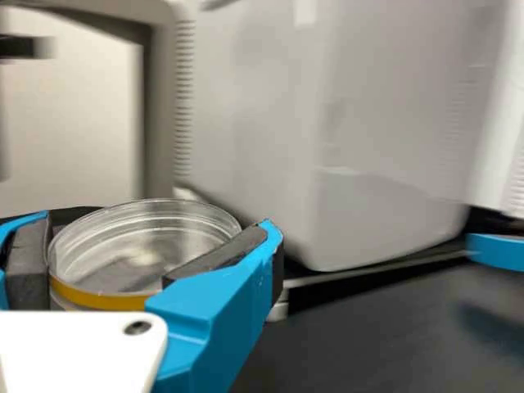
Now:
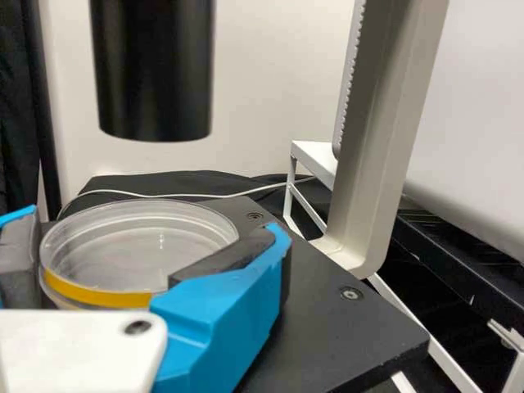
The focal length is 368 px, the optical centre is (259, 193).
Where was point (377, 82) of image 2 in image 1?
[151, 141]
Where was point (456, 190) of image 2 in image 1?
[247, 207]
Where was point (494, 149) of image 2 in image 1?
[260, 177]
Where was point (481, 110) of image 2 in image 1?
[252, 151]
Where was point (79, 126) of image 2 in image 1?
out of view
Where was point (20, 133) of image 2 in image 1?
out of view
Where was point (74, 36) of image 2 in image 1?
out of view
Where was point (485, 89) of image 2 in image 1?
[252, 137]
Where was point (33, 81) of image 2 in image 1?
out of view
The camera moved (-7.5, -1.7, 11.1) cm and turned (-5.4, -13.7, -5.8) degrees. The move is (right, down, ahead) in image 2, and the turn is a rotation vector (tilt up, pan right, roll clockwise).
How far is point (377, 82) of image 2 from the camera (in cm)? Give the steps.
Same point in image 1: (151, 141)
Lens distortion: small
Corrected for the turn = (151, 141) rotated by (5.4, 13.7, 5.8) degrees = (248, 102)
Shift in x = 248 - 377 = -129 px
Pixels from centre = 248 - 259 = -11 px
Depth = (focal length · move right - pixels from centre · move ahead) / shift = (368 · (-7.5) - (-11) · 11.1) / (-129) = (-2760 - (-122.1)) / (-129) = -2637.9 / (-129) = 20.4 cm
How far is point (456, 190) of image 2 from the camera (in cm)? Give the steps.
Same point in image 1: (247, 207)
Lens distortion: small
Corrected for the turn = (247, 207) rotated by (5.4, 13.7, 5.8) degrees = (336, 175)
Shift in x = 336 - 456 = -120 px
Pixels from centre = 336 - 259 = 77 px
Depth = (focal length · move right - pixels from centre · move ahead) / shift = (368 · (-7.5) - 77 · 11.1) / (-120) = (-2760 - 854.7) / (-120) = -3614.7 / (-120) = 30.1 cm
